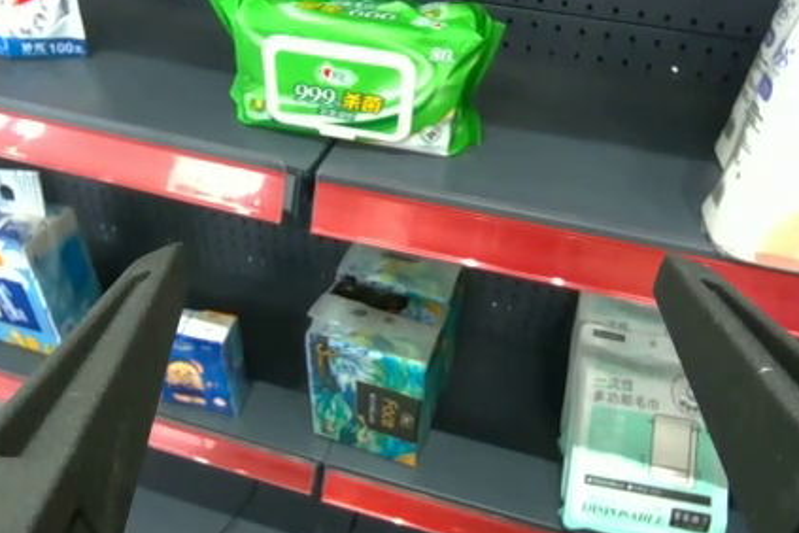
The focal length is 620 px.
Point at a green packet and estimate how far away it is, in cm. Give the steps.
Location: (361, 61)
Opposite edges: (235, 48), (478, 82)
Size in the image = sqrt((478 - 235)^2 + (82 - 48)^2) = 245 px
True size ≈ 18.1 cm
Distance = focal length * true size / size in the image = 620 * 18.1 / 245 = 45.8 cm
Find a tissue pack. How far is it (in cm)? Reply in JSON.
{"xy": [204, 371], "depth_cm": 69.0}
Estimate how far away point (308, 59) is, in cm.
44.4
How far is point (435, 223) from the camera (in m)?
0.448
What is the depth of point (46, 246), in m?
0.697
